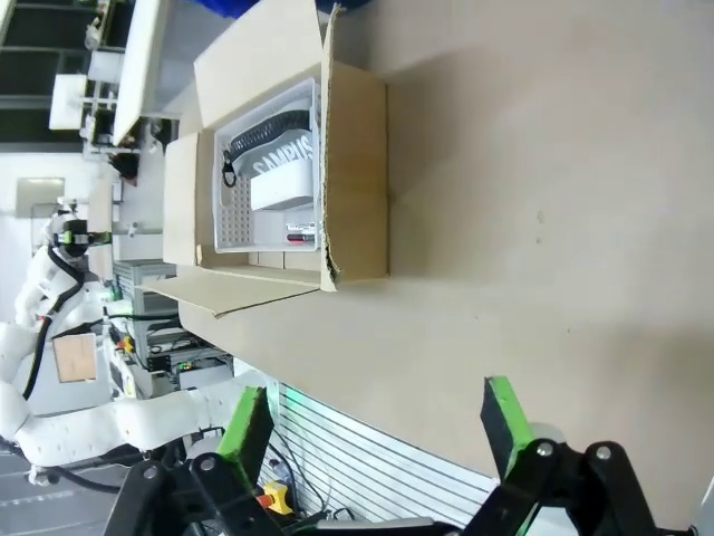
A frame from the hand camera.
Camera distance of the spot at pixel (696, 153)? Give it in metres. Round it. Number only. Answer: 0.23
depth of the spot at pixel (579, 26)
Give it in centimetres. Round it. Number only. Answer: 29
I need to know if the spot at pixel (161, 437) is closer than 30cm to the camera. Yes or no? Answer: no
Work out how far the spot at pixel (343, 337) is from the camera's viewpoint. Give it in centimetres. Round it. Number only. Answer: 56
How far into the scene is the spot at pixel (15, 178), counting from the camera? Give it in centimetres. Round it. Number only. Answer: 367
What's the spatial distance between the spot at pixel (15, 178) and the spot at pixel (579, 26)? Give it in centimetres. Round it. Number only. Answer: 577
